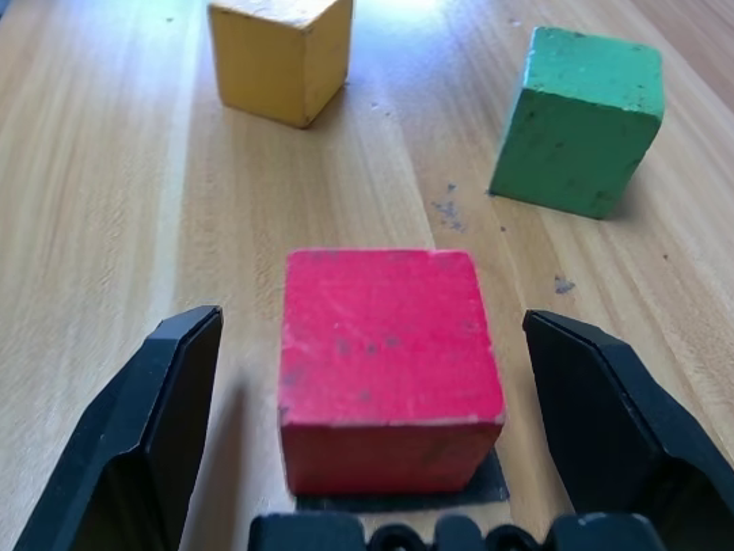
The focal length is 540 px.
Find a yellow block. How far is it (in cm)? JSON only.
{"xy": [280, 29], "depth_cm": 17.6}
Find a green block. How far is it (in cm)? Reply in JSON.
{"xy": [588, 111], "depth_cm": 15.1}
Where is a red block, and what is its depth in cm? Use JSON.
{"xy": [392, 406], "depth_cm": 9.1}
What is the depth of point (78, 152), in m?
0.195
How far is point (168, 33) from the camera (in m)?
0.247
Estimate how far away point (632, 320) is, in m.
0.149
